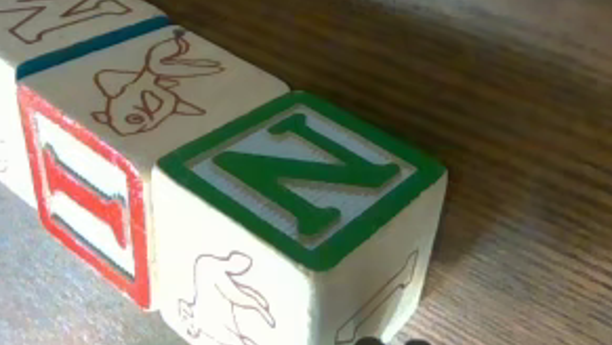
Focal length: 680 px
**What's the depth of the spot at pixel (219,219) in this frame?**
87 millimetres

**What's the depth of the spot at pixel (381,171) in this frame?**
94 millimetres

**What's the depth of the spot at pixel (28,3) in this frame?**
123 millimetres

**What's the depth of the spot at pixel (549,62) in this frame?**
80 millimetres

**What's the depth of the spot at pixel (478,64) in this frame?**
86 millimetres

